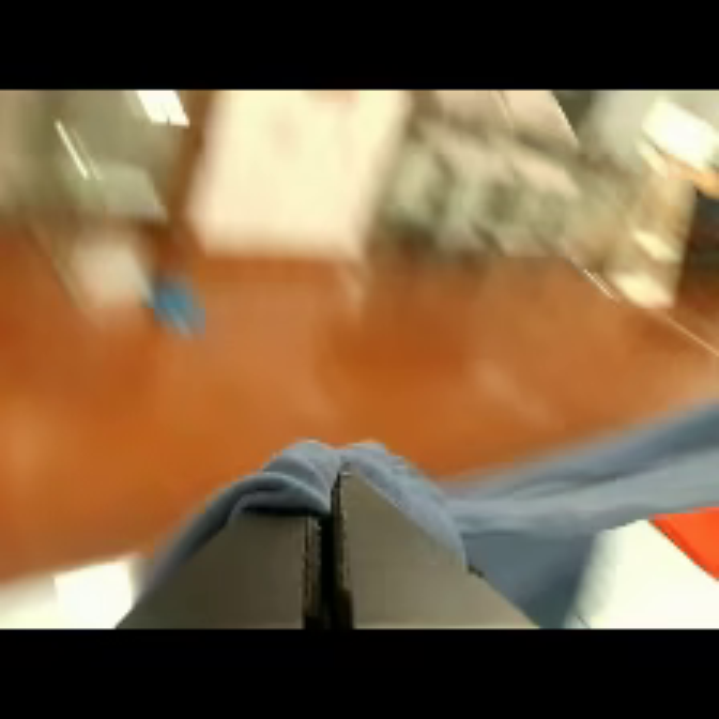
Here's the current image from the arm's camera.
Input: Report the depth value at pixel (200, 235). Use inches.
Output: Approx. 35.8 inches.
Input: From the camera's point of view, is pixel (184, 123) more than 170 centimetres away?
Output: No.
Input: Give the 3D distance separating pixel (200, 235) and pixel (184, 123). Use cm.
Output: Approx. 13.3 centimetres.
